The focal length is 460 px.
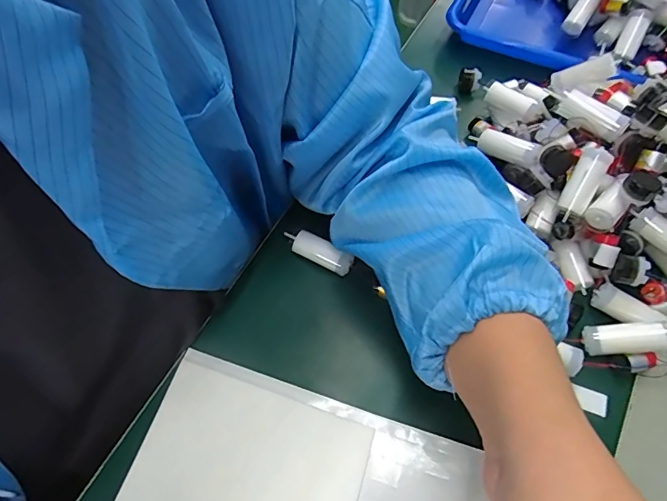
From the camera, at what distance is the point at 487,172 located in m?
0.31

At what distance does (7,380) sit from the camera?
0.749 ft

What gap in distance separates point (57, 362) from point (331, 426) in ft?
0.58

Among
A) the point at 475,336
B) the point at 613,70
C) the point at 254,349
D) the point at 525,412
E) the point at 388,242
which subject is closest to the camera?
the point at 525,412

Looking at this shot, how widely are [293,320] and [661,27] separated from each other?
46.5 cm

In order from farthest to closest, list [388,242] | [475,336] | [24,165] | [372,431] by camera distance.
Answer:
[372,431], [388,242], [475,336], [24,165]

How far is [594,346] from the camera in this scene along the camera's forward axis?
0.33 metres

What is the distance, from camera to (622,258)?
1.114 feet

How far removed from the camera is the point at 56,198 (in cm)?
18.6

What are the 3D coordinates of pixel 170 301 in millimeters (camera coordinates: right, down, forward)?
(-110, 34, 306)

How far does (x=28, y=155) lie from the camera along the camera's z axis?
17.0cm

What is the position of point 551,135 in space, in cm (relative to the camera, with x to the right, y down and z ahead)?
(17.6, -9.2, 37.7)

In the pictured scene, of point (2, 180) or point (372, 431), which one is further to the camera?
point (372, 431)

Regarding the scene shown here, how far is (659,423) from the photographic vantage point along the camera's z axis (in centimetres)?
34.2

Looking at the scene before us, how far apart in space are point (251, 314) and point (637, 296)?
29.1cm

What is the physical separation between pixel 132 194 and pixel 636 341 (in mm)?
335

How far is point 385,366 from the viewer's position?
1.115ft

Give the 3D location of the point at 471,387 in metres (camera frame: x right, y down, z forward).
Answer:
(0.071, 0.070, 0.238)

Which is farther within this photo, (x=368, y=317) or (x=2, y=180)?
(x=368, y=317)

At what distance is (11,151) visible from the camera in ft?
0.55

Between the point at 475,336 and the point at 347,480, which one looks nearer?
the point at 475,336

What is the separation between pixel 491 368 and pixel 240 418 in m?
0.18

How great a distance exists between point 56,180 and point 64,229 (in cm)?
3.0
